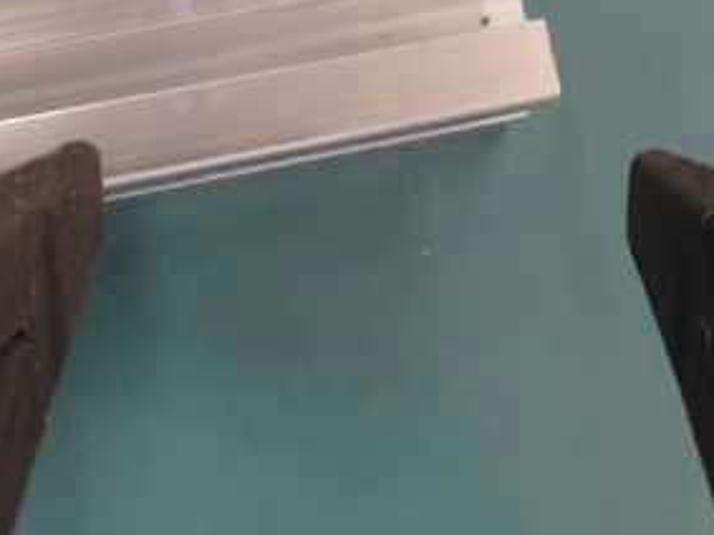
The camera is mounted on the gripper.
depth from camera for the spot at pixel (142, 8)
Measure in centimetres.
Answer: 20.6 centimetres
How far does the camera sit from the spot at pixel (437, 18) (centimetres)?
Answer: 21.6 centimetres
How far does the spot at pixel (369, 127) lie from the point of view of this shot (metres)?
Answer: 0.209 metres
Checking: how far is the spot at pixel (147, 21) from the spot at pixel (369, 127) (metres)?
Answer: 0.032 metres
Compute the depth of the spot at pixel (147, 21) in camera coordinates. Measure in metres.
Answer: 0.206 metres
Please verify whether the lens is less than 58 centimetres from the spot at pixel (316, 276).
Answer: yes
